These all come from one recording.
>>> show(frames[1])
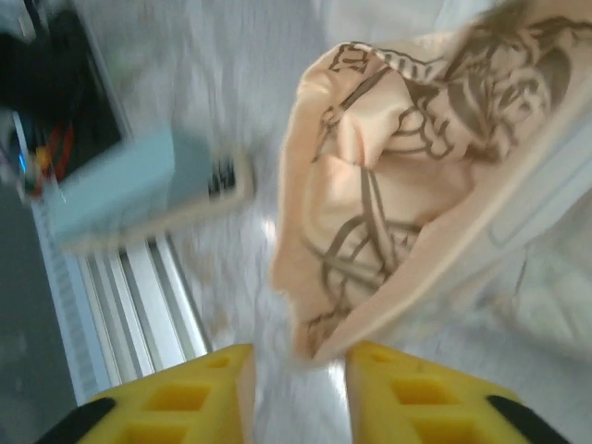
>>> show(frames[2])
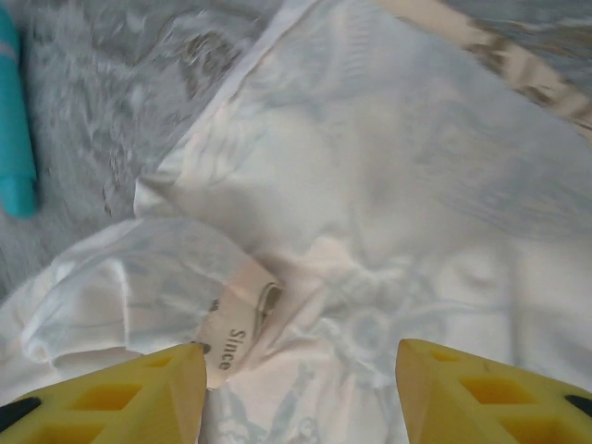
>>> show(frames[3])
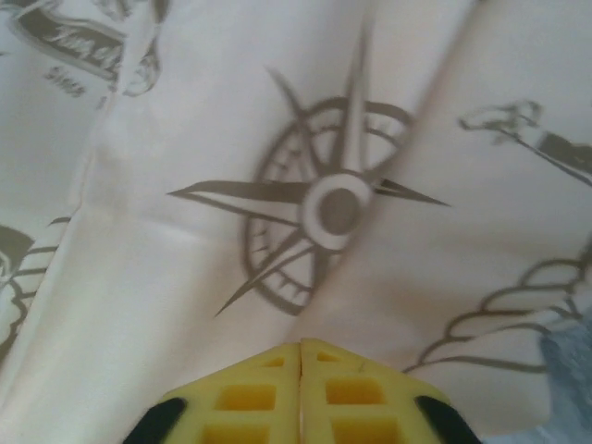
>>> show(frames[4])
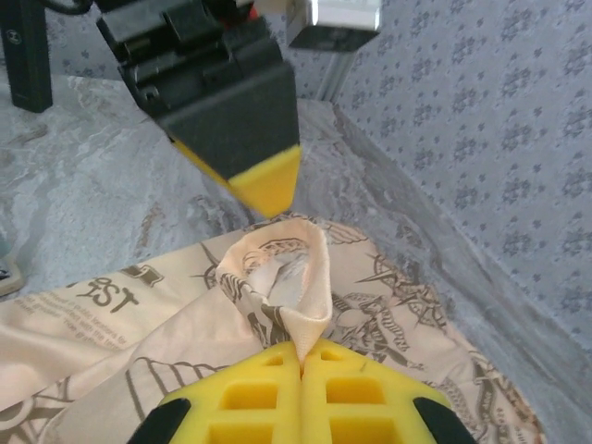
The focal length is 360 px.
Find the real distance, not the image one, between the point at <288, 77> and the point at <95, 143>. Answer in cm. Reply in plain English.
Estimated: 40.7 centimetres.
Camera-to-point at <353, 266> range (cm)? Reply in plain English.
44.2 centimetres.
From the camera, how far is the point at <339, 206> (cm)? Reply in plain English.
Roughly 54.9 centimetres from the viewpoint.
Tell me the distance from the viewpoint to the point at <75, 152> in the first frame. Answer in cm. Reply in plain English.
It's roughly 31.1 centimetres from the lens.
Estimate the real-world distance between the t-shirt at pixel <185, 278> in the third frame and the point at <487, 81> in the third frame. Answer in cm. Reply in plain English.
About 12.0 centimetres.
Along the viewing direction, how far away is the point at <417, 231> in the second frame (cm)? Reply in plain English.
The camera is 17.2 centimetres from the point at <417, 231> in the second frame.
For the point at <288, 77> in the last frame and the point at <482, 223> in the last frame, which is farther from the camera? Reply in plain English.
The point at <482, 223> in the last frame lies farther out.
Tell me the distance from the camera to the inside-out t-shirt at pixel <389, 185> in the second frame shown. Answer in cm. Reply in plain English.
The depth is 18.2 centimetres.
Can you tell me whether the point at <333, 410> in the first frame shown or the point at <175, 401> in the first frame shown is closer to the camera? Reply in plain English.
Closer: the point at <175, 401> in the first frame shown
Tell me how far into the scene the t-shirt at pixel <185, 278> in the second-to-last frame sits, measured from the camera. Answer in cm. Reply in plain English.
12.8 centimetres from the camera.
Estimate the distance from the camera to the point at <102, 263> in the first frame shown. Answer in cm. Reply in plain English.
The camera is 28.5 centimetres from the point at <102, 263> in the first frame shown.
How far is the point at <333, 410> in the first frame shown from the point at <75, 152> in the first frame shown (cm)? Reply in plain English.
It comes to 29.1 centimetres.
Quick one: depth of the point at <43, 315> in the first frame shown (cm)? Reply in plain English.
About 30.7 centimetres from the camera.
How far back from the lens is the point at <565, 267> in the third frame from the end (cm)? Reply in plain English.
It's about 14.5 centimetres away.
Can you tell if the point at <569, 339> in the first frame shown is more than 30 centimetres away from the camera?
No
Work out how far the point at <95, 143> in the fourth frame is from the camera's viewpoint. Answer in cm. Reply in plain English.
It's 46.1 centimetres away.
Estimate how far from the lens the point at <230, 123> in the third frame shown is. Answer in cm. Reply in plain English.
Around 12.6 centimetres.
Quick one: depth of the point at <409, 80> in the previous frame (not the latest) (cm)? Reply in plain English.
Close to 11.7 centimetres.
